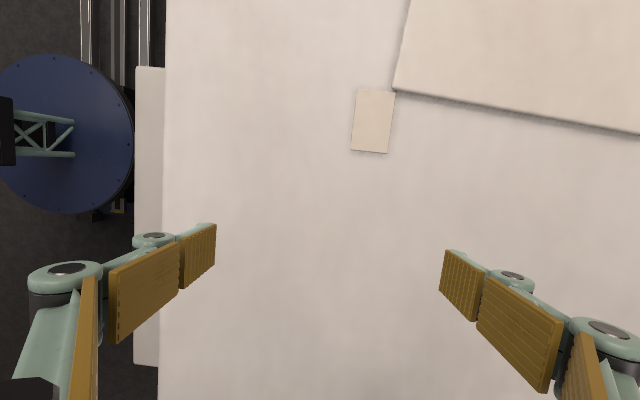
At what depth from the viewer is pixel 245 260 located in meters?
0.339

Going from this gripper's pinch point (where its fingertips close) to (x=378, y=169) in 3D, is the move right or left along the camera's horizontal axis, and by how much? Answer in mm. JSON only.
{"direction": "right", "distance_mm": 64}

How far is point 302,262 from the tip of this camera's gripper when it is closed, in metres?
0.147

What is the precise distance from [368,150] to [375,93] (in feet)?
0.212

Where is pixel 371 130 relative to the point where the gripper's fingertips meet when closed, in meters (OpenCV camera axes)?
(0.054, -0.124, 0.111)

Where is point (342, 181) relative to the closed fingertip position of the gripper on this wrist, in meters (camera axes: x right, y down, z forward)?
(0.021, -0.066, 0.124)

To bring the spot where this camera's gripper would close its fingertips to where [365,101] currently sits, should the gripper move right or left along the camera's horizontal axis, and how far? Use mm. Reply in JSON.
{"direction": "right", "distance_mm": 46}

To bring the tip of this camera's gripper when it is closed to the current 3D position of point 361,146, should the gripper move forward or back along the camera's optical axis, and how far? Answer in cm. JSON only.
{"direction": "forward", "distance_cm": 11.4}

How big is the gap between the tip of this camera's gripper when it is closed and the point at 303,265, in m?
0.149

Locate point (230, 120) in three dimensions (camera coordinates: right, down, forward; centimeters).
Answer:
(-10.8, -9.6, 31.6)

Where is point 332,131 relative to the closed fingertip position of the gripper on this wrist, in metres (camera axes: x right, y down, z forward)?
(0.009, -0.124, 0.116)

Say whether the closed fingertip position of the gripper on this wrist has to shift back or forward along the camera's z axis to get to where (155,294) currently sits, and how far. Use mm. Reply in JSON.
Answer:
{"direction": "back", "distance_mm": 64}

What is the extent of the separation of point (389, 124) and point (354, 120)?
0.134 feet

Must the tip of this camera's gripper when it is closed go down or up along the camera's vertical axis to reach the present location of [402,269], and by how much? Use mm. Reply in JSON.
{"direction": "down", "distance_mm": 44}

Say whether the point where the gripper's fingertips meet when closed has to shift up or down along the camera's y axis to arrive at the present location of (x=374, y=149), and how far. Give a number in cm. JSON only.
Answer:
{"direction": "up", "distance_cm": 10.2}

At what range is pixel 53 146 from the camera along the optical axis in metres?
0.763

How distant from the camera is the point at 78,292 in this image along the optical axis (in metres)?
0.091

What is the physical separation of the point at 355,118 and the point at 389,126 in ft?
0.133

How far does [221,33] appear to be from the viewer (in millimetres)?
303

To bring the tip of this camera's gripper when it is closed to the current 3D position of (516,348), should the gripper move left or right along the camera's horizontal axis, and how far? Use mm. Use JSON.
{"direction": "right", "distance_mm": 84}
